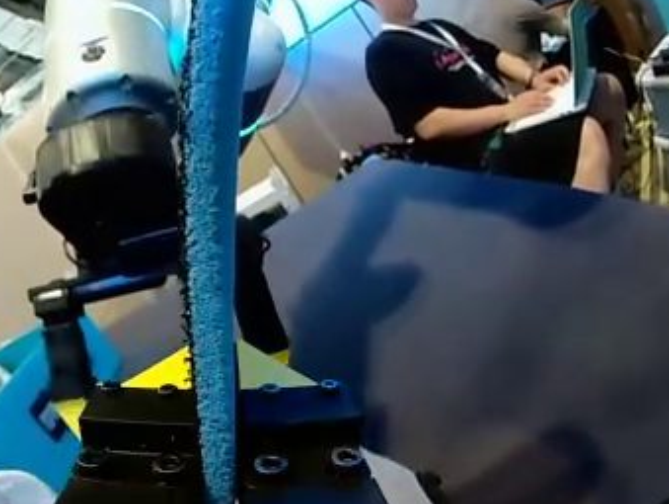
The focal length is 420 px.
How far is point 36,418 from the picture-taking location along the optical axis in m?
0.37

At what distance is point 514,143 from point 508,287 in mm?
836

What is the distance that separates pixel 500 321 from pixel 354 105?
1747 millimetres

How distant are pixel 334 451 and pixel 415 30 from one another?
1436 millimetres

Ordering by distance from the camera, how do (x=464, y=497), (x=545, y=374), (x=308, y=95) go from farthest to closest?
(x=308, y=95), (x=545, y=374), (x=464, y=497)

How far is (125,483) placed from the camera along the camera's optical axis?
0.209 ft

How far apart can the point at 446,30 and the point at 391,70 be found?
324 mm

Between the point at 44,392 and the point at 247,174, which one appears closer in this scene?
the point at 44,392

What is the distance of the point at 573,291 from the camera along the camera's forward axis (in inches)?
11.65

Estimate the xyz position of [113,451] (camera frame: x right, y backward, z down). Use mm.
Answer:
(-41, -69, 42)

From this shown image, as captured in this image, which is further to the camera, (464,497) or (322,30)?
(322,30)

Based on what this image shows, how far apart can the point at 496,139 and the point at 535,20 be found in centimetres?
101.6

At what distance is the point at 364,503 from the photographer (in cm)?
6.6

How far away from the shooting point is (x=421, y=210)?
23.50 inches

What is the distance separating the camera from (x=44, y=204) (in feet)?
0.47

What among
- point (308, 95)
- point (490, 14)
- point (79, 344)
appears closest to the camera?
point (79, 344)

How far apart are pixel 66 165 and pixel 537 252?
0.38 m

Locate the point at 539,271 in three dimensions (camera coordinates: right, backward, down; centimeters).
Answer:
(18.5, -34.1, 2.4)

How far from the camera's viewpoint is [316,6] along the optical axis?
1.57m

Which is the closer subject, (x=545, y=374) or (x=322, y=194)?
(x=545, y=374)

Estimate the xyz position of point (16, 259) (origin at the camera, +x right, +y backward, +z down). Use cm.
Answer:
(-185.6, -196.8, 11.8)

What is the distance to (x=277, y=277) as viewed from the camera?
673mm

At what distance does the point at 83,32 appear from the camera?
0.20 m
